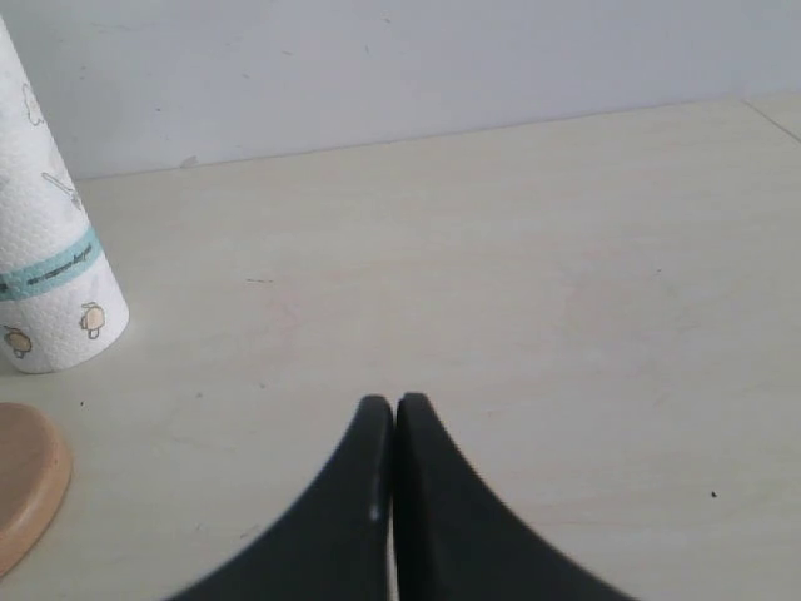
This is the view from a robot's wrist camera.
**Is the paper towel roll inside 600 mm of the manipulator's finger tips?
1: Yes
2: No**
1

